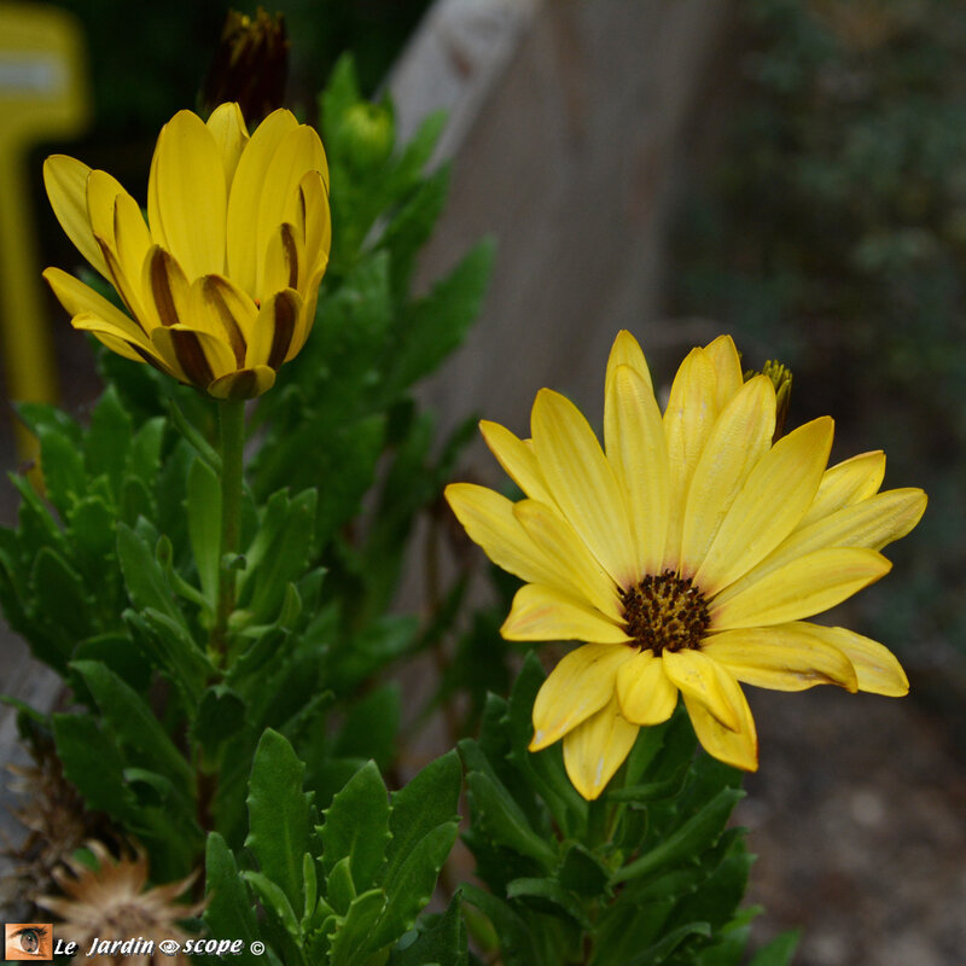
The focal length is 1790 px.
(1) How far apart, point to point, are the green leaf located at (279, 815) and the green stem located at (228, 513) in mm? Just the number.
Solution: 44
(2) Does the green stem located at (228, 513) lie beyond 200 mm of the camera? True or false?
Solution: True.
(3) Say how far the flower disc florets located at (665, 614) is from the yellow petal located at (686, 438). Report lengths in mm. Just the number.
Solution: 24
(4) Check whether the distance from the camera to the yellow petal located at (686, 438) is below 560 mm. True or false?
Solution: True.
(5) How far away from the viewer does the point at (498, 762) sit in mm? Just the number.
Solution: 272
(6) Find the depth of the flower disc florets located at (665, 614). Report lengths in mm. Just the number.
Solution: 234
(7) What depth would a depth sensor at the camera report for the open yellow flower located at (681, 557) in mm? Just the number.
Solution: 243
